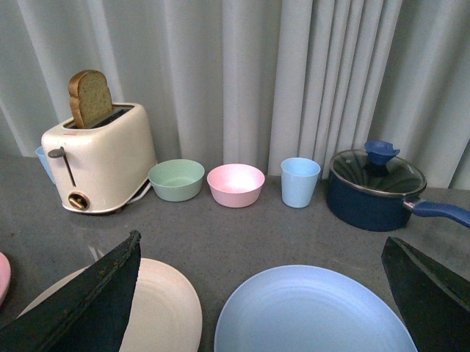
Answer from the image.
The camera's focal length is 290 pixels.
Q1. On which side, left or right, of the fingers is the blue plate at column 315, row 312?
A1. My answer: right.

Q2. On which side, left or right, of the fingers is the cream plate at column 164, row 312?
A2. My answer: left.

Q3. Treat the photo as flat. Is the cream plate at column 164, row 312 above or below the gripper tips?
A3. In the photo, the cream plate at column 164, row 312 is below the gripper tips.

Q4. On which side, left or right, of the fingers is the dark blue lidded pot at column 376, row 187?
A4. My answer: right.

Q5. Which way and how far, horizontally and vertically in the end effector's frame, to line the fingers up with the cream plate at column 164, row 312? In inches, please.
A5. Shift 3.9 in left and 10.3 in down.

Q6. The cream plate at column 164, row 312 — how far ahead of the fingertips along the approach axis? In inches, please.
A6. 6.3 in ahead.

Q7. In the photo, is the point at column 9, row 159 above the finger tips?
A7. Yes.

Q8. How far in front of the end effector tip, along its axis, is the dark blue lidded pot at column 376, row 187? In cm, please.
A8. Around 34.0 cm forward.

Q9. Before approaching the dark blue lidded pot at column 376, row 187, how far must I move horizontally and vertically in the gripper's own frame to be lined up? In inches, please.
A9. It's 8.9 in right and 7.3 in down.

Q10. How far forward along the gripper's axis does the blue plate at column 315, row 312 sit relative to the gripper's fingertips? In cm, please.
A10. I'd say 16.7 cm.

